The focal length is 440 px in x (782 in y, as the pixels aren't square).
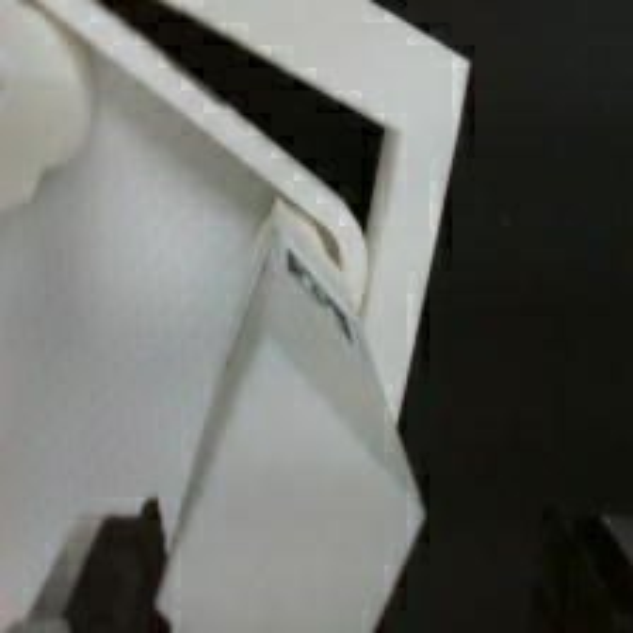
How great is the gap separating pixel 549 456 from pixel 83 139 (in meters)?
0.22

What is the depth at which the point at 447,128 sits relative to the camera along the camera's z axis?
0.16 metres

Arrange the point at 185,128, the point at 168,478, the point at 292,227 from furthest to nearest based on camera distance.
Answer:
the point at 168,478 > the point at 185,128 > the point at 292,227

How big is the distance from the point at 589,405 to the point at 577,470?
0.061 ft

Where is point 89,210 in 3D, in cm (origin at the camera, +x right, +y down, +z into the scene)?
(-9.4, -2.3, 18.2)

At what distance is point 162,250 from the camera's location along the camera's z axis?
18.6 cm

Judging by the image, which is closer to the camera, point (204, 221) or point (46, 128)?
point (46, 128)

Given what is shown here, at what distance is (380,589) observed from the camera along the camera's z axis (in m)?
0.07

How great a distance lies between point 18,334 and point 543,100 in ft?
0.75

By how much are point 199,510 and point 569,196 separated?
18.7 centimetres

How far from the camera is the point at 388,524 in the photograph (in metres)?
0.07

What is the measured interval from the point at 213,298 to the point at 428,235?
9.0cm

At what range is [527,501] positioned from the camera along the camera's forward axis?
215 mm

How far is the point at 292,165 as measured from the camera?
161 mm

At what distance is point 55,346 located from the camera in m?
0.19

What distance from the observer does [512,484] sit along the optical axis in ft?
0.70

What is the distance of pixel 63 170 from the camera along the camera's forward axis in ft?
0.59

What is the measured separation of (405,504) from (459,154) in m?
0.14

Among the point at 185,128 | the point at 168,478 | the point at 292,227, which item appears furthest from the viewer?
the point at 168,478

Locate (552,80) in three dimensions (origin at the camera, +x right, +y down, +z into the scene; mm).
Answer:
(98, -55, 190)

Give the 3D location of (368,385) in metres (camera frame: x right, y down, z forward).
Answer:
(0.010, 0.009, 0.093)

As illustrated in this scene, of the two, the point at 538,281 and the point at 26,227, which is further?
the point at 538,281

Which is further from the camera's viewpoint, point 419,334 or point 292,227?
point 419,334
